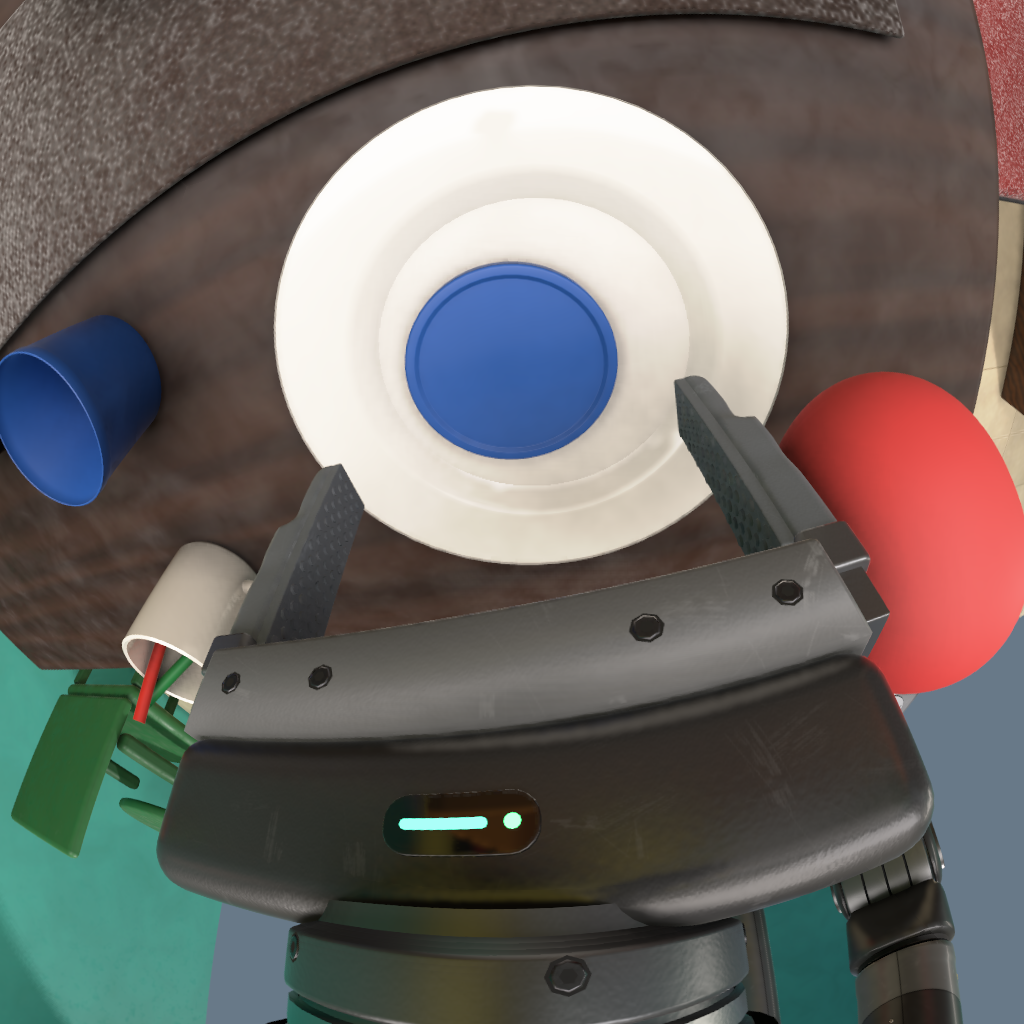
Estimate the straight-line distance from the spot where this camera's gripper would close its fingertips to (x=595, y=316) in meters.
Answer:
0.10

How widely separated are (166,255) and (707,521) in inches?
14.46

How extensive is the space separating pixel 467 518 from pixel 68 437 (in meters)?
0.28

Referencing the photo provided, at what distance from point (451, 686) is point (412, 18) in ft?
0.77

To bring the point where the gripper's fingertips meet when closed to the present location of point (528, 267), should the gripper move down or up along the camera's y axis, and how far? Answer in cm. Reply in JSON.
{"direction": "up", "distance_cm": 8.6}

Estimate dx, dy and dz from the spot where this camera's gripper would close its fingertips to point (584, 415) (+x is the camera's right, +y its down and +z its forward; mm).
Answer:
(39, -28, 90)

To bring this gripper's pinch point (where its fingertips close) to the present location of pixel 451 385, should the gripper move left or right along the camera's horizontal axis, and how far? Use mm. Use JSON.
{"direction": "left", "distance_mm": 28}

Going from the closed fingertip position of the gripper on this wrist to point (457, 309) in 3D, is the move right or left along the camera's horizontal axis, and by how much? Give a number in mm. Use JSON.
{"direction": "left", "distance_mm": 23}

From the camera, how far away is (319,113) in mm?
152

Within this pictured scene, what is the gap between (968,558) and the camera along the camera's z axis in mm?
70

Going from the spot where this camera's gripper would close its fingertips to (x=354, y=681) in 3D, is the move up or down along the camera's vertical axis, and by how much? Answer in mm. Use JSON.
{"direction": "down", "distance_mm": 47}

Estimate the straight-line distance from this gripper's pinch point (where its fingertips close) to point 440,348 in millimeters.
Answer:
93

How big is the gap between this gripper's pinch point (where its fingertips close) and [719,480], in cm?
6.8

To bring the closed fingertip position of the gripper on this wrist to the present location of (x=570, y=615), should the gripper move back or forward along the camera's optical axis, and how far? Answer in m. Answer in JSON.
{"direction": "back", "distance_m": 0.086}

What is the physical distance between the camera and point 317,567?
0.13 meters

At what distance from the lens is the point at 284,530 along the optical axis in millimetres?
131

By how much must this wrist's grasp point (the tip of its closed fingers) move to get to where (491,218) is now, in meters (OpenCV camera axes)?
(-0.008, -0.109, 0.034)

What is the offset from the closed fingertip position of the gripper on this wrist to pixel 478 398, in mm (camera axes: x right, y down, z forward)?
(-15, -35, 83)

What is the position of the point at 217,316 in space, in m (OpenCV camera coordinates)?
(-0.158, -0.105, 0.211)

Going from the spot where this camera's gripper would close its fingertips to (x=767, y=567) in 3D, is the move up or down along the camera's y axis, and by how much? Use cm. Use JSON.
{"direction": "down", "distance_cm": 3.0}
